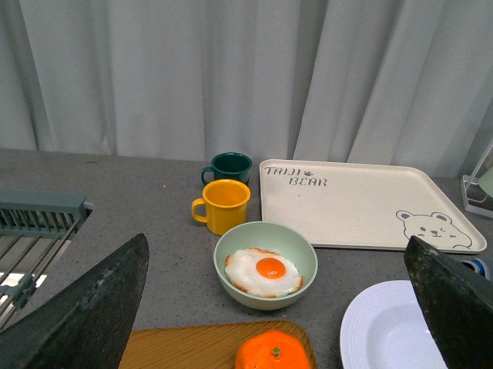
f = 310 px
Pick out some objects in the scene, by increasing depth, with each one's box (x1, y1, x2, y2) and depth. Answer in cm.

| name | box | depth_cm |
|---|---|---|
| orange persimmon | [235, 329, 310, 369] | 28.6 |
| wooden cutting board | [119, 321, 317, 369] | 34.2 |
| fried egg | [225, 248, 303, 298] | 41.7 |
| green bowl | [213, 221, 318, 311] | 45.3 |
| yellow mug | [191, 179, 250, 235] | 52.8 |
| gray dish rack | [0, 188, 90, 330] | 59.0 |
| cream bear tray | [260, 159, 487, 254] | 60.2 |
| dark green mug | [201, 152, 253, 185] | 60.8 |

